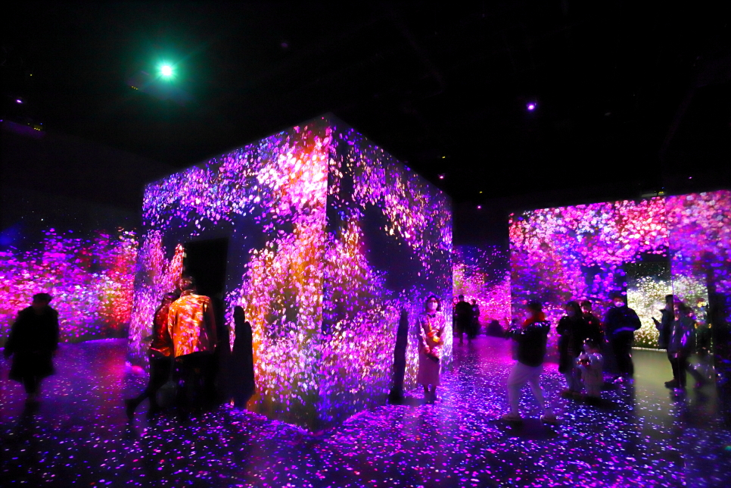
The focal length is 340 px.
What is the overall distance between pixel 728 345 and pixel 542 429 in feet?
7.50

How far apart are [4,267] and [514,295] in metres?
12.2

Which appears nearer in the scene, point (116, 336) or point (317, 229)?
point (317, 229)

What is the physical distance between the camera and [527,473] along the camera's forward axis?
2.90 metres

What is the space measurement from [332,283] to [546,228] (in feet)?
22.5

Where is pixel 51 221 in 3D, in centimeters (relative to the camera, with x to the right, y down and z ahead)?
(-779, -55, 848)

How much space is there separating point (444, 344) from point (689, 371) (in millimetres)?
4022

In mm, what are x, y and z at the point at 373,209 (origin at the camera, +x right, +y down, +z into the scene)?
(110, -478, 4738)

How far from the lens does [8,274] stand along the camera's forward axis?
791 cm

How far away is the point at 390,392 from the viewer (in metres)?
4.81

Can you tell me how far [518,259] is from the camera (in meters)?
8.86

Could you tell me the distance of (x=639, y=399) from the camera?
525 cm

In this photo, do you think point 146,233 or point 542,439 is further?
point 146,233

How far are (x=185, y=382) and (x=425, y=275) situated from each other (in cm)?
398

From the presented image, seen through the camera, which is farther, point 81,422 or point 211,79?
point 211,79

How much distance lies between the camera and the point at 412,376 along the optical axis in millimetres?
5387

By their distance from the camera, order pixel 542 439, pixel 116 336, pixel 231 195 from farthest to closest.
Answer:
pixel 116 336 > pixel 231 195 > pixel 542 439

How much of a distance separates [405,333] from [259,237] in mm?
2571

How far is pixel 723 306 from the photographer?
4082 mm

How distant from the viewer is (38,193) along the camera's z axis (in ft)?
26.7

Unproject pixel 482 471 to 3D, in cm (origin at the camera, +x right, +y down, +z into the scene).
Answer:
(99, 193, 290)

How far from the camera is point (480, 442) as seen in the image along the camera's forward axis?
347cm

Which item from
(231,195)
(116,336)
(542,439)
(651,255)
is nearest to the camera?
(542,439)
